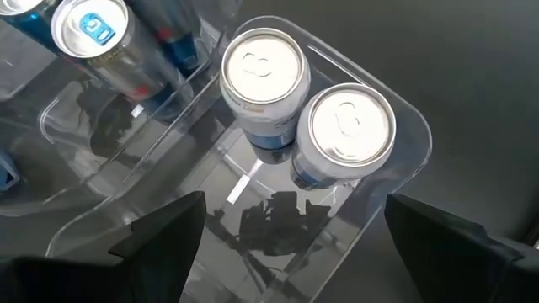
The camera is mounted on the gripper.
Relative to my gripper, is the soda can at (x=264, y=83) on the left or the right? left
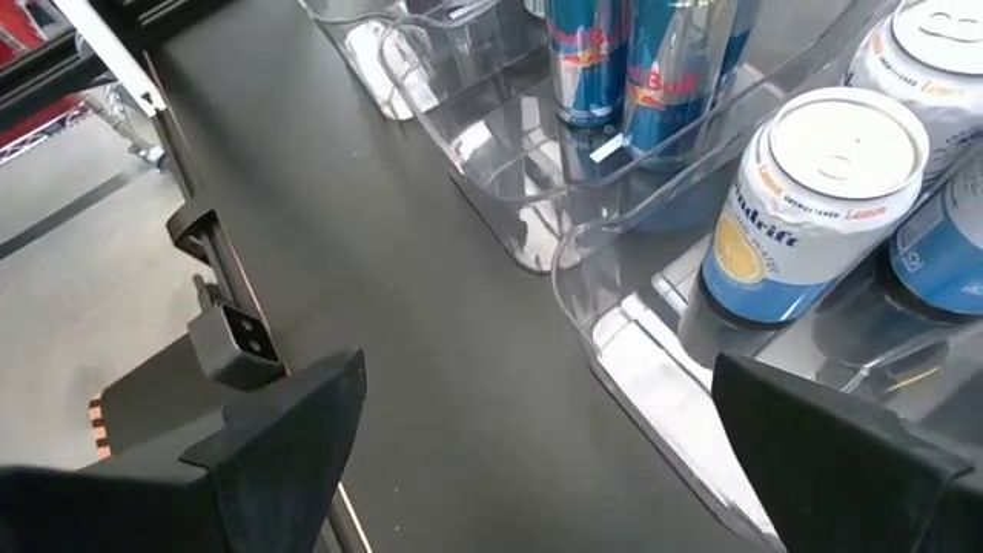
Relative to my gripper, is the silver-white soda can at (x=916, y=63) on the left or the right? right
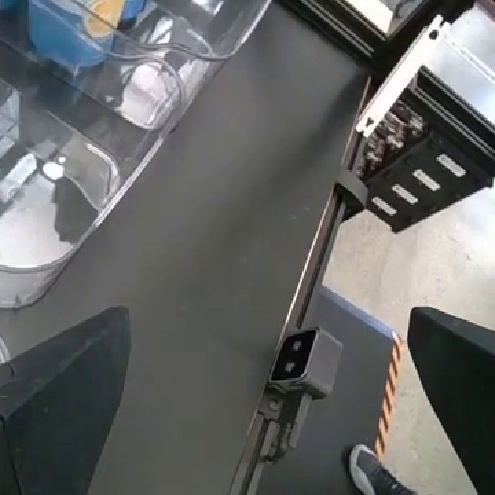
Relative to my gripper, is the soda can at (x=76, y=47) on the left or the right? left
